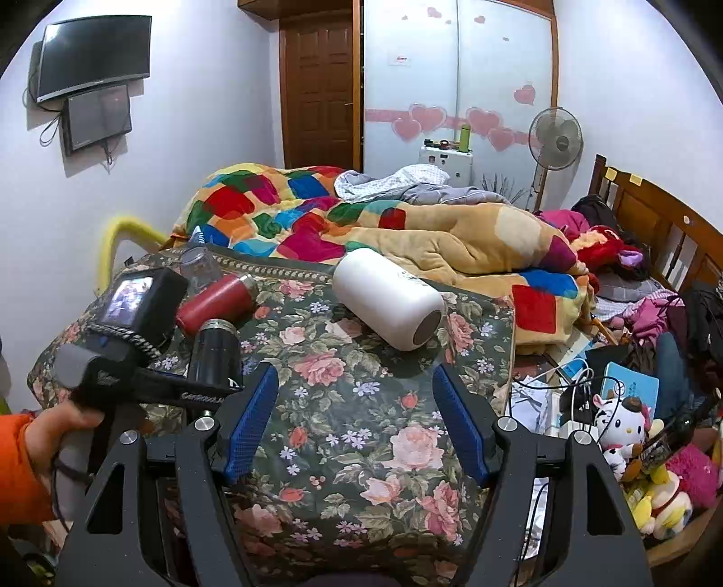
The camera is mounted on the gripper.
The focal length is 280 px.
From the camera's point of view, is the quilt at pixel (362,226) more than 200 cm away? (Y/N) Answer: N
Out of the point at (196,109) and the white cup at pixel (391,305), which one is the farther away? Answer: point at (196,109)
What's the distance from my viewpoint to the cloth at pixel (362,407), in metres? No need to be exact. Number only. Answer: 0.29
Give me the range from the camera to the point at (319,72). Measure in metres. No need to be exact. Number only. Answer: 2.10
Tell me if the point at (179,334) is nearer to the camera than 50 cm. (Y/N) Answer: Y
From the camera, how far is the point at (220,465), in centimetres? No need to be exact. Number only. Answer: 6
